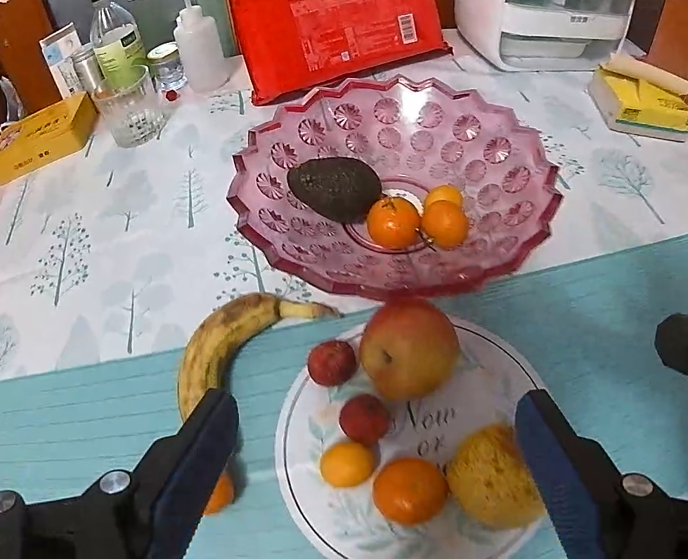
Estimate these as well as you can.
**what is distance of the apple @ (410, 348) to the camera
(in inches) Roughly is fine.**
I'd estimate 10 inches.

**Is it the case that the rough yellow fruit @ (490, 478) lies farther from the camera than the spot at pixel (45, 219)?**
no

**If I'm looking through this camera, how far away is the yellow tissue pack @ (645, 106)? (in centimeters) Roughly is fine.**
Roughly 42 centimeters.

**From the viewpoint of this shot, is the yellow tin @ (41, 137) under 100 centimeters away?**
yes

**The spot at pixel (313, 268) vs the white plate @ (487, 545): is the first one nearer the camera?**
no

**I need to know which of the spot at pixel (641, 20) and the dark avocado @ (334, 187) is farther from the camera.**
Looks like the spot at pixel (641, 20).

